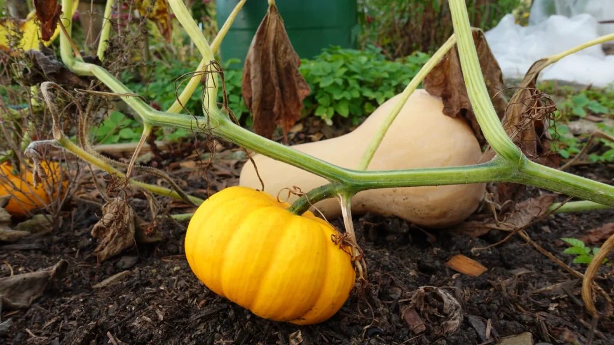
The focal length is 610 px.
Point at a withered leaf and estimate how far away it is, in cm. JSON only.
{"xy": [527, 129], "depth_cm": 47.5}
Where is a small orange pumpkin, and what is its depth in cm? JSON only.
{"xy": [268, 256], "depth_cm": 39.3}
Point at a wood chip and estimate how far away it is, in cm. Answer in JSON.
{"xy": [466, 266], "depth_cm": 51.4}
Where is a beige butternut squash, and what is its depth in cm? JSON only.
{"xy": [392, 154], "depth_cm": 57.6}
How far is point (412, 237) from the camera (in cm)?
56.7
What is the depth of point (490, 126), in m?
0.387
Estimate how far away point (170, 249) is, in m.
0.525
